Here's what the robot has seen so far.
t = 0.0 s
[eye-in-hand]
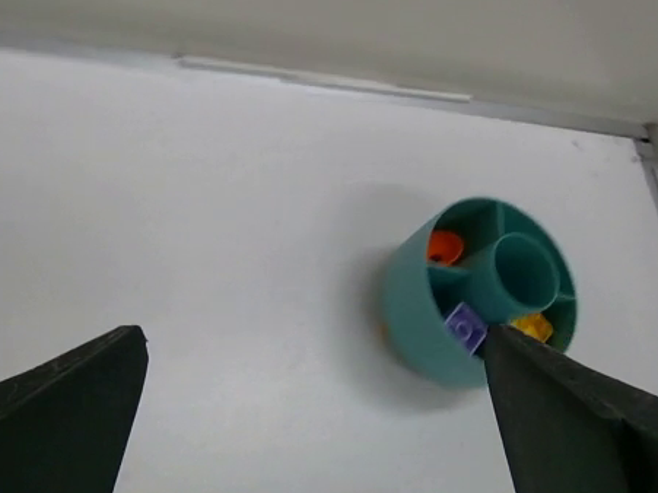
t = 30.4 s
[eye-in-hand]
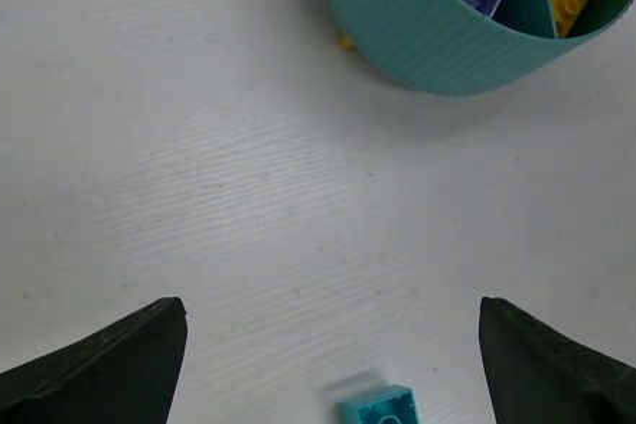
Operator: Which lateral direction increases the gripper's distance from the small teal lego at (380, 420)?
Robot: left
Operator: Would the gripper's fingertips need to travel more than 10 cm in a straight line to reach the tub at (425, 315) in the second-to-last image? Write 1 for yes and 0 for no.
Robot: 1
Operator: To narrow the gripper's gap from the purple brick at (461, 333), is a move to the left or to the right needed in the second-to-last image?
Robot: right
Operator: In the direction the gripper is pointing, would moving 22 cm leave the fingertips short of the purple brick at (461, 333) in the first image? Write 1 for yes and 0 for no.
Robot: 0
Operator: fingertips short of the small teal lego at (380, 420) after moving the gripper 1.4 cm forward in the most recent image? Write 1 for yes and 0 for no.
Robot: 1
